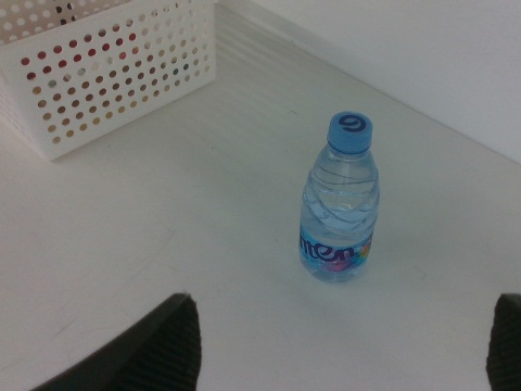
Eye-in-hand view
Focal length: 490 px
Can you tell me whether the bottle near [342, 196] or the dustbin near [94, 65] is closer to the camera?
the bottle
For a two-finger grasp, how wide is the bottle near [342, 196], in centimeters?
5.8 centimeters
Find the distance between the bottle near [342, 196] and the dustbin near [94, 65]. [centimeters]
30.1 centimeters
